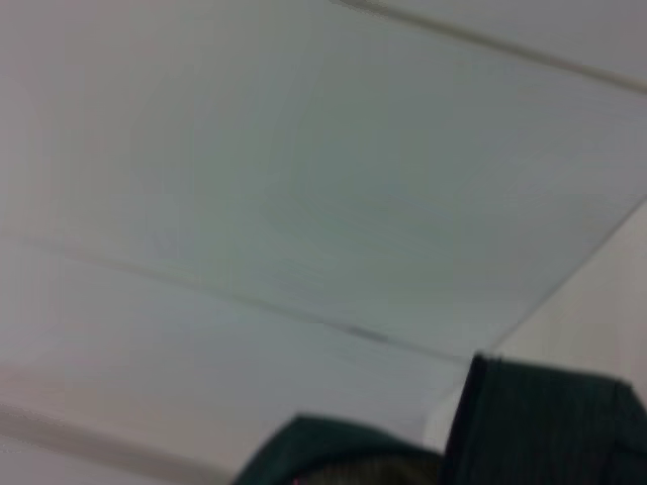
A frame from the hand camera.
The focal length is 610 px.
Along the viewing direction, how far away is pixel (304, 83), in cm? Roughly is fine.
about 38 cm

Depth reading at pixel (87, 276), in cm? Roughly is fine.
about 68 cm

Quick one: depth of pixel (109, 71), in cm? Roughly is fine.
about 41 cm

Estimate depth: pixel (454, 133). Report lengths in cm. Roughly is fine.
about 39 cm

Of pixel (306, 161) and pixel (467, 98), is the latter farther from the camera?
no

